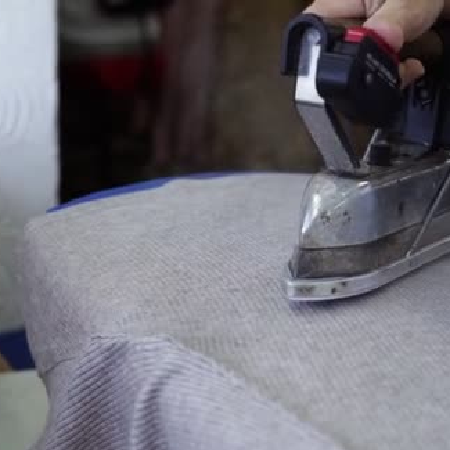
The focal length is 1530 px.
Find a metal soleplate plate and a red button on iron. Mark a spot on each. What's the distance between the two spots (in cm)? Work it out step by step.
Metal soleplate plate: at (374, 277), depth ≈ 109.6 cm
Red button on iron: at (373, 35), depth ≈ 105.0 cm
Offset across the image ≈ 16.8 cm
Depth offset = 109.6 - 105.0 = 4.6 cm
Total distance = √(offset across the image² + depth offset²) = √(16.8² + 4.6²) = 17.4 cm
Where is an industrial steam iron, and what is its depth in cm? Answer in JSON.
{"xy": [395, 164], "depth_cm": 114.3}
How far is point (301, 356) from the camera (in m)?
1.00
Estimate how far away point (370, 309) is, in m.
1.07
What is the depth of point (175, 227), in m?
1.19
